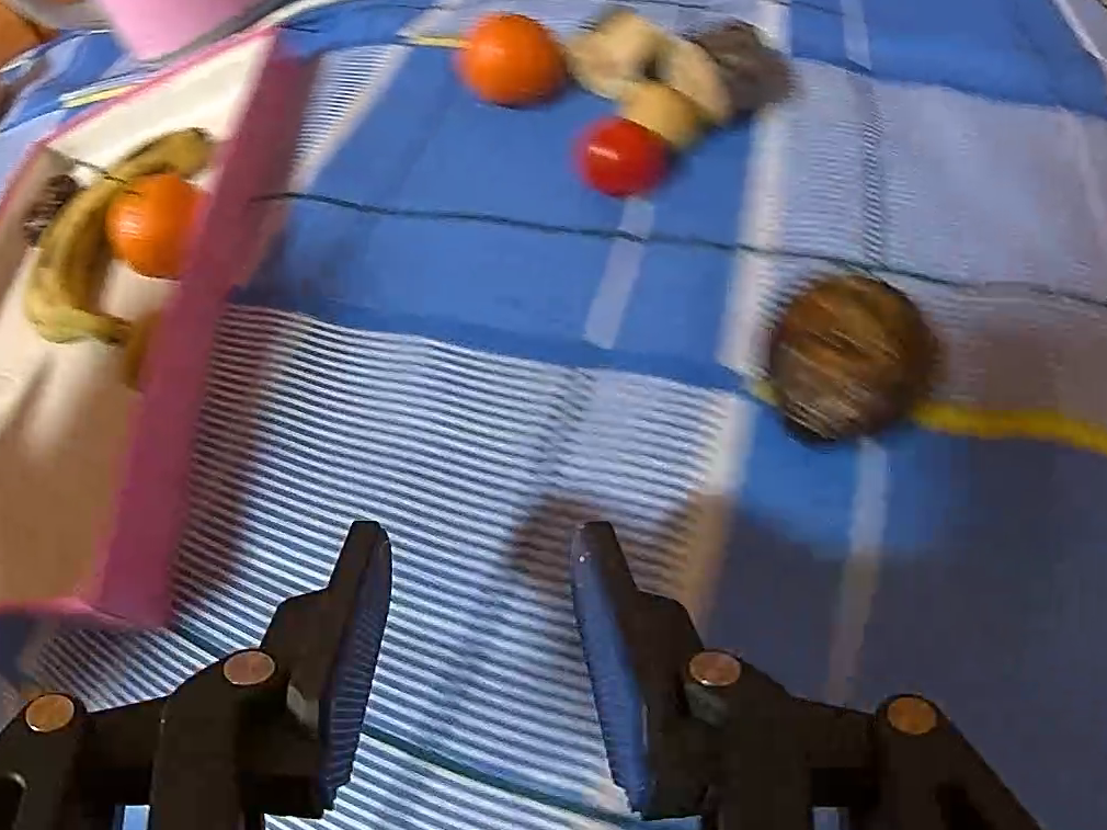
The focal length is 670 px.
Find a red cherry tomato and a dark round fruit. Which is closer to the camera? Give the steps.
Red cherry tomato: pixel (625, 160), depth ~ 20.0 cm
Dark round fruit: pixel (851, 349), depth ~ 13.5 cm
Compare the depths: 13.5 < 20.0
Closer to the camera: dark round fruit
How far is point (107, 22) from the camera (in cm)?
38.2
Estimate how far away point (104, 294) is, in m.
0.26
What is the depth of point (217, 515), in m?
0.18
